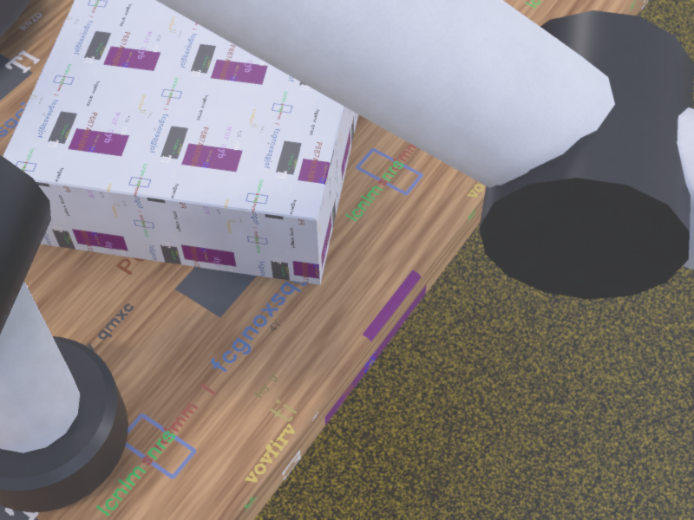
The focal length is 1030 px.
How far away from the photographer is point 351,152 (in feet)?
1.898

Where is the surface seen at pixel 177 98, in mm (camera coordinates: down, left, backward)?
(-82, 86, -524)

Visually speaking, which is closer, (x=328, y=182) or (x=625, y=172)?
(x=625, y=172)

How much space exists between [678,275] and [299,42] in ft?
4.160

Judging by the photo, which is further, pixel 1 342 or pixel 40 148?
pixel 40 148

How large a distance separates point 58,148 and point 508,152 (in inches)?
11.94

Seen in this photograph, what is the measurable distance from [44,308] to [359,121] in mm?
203

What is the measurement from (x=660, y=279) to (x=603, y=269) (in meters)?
0.016

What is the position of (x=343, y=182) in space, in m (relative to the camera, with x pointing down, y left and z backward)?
(-0.043, 0.002, -0.566)

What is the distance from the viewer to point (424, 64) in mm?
243

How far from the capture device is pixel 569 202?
0.894 ft

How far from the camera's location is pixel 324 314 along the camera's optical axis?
521 millimetres

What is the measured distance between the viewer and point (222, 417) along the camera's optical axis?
0.490 m

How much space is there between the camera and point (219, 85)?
52.9 centimetres

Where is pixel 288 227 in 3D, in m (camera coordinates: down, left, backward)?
(-0.015, 0.028, -0.491)

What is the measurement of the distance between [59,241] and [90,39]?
109mm

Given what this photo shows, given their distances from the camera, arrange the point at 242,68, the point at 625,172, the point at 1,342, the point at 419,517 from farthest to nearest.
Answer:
the point at 419,517
the point at 242,68
the point at 1,342
the point at 625,172

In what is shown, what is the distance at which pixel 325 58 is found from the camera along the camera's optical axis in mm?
237

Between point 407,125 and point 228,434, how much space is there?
10.41 inches

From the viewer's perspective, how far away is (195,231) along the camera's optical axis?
50.8cm

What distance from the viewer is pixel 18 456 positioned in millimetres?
443

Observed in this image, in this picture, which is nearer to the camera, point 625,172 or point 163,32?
point 625,172

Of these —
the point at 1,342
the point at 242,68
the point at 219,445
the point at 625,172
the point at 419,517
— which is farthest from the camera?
the point at 419,517
